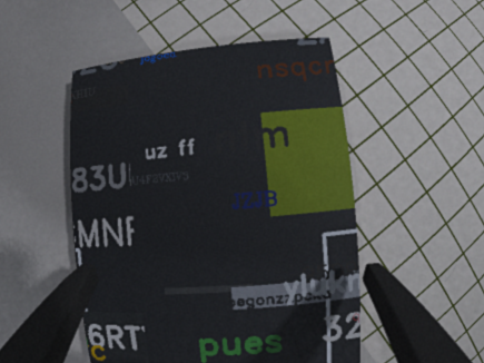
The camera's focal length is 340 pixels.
forward reach from fingertips to the book near column 218, row 236: 0.022 m
gripper-frame vertical shift to the book near column 218, row 236: up 0.003 m
end effector lateral offset to the book near column 218, row 236: left 0.005 m
TCP advance needed to reach pixel column 161, row 196: 0.033 m
hand-cam up/down offset from the gripper axis to pixel column 161, row 196: up 0.017 m
